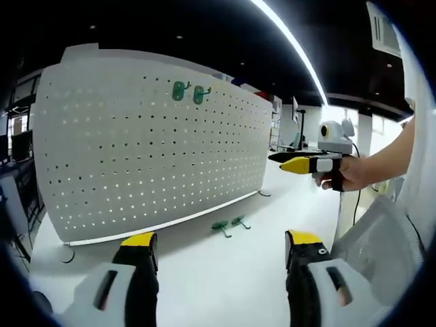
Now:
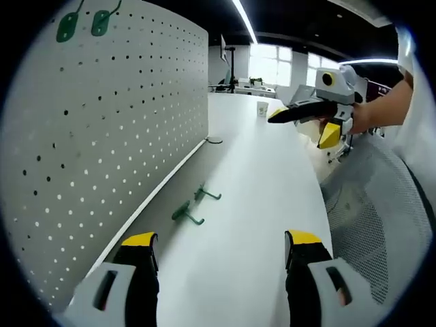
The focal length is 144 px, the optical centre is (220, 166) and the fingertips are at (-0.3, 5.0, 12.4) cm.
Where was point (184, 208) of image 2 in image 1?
[222, 224]
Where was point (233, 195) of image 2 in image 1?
[259, 230]
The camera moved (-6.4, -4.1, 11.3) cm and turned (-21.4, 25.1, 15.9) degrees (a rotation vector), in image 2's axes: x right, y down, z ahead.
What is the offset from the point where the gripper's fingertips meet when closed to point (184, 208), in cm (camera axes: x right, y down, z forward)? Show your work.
In image 1: (222, 224)
Lens distortion: too large to triangulate
Depth by eye ≈ 23.6 cm
Right of the camera ≈ -6.3 cm
Down from the camera ≈ 7.2 cm
From the fingertips = (right, down, depth) - fingertips = (-6.3, 7.2, 23.6) - (-0.3, 5.0, 12.4) = (-6.0, 2.2, 11.2) cm
Would closing now pinch that exact spot? no
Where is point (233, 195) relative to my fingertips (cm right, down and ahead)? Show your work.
In image 1: (259, 230)
Lens distortion: too large to triangulate
Depth by eye ≈ 28.0 cm
Right of the camera = (x - centre x) · depth / focal length = (233 - 220) · 28.0 / 144 = 2.5 cm
Down from the camera = (y - centre y) · depth / focal length = (195 - 166) · 28.0 / 144 = 5.6 cm
From the fingertips = (right, down, depth) - fingertips = (2.5, 5.6, 28.0) - (-0.3, 5.0, 12.4) = (2.8, 0.6, 15.6) cm
Would closing now pinch that exact spot? no
